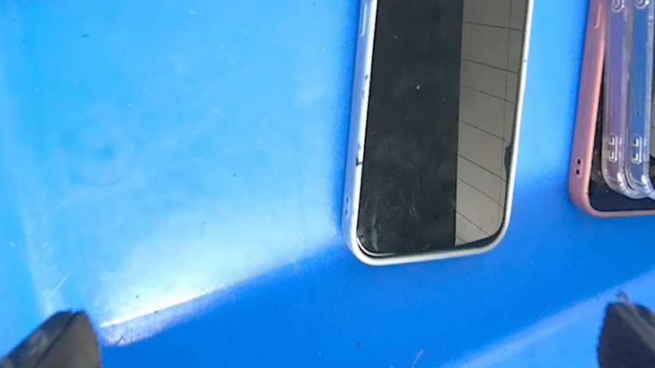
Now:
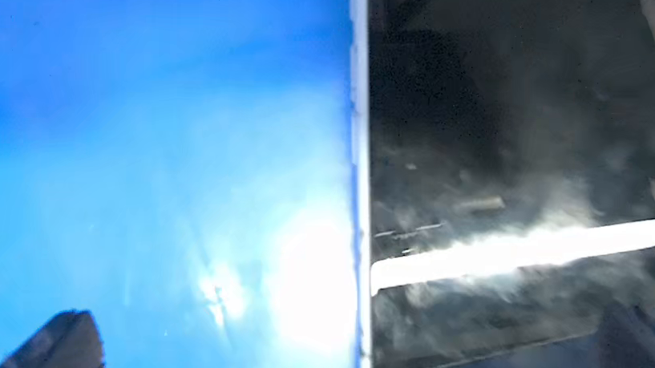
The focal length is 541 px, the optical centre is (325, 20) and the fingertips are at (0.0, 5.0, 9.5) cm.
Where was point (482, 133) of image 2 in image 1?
[432, 22]
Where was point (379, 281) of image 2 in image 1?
[370, 113]
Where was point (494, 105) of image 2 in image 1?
[438, 6]
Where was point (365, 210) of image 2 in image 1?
[368, 62]
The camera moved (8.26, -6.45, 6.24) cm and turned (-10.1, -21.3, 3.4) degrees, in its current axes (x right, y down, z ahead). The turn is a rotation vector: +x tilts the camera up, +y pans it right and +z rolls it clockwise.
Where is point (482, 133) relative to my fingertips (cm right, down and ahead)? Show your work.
Match in image 1: (432, 22)
Lens distortion: small
Corrected for the turn = (432, 22) rotated by (10.1, 21.3, -3.4) degrees = (671, -98)
Shift in y = -98 - 133 = -231 px
Pixels from centre = -98 - 20 = -118 px
Depth = (focal length * move down - pixels from centre * move ahead) / shift = (541 * (-6.45) - (-118) * 6.24) / (-231) = (-3489.45 - (-736.32)) / (-231) = -2753.13 / (-231) = 11.9 cm
Right of the camera ~ 3.5 cm
Down from the camera ~ 2.3 cm
Offset = (right, down, depth) - fingertips = (3.5, 2.3, 11.9) - (0.0, 5.0, 9.5) = (3.5, -2.7, 2.4) cm
If I closed now, would that point be between the fingertips? no
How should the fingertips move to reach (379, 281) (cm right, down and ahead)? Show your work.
Match in image 1: (370, 113)
Lens distortion: small
Corrected for the turn = (370, 113) rotated by (10.1, 21.3, -3.4) degrees = (591, 11)
Shift in y = 11 - 281 = -270 px
Pixels from centre = 11 - 20 = -9 px
Depth = (focal length * move down - pixels from centre * move ahead) / shift = (541 * (-6.45) - (-9) * 6.24) / (-270) = (-3489.45 - (-56.16)) / (-270) = -3433.29 / (-270) = 12.7 cm
Right of the camera ~ 1.3 cm
Down from the camera ~ 5.7 cm
Offset = (right, down, depth) - fingertips = (1.3, 5.7, 12.7) - (0.0, 5.0, 9.5) = (1.3, 0.7, 3.2) cm
If I closed now, would that point be between the fingertips? no
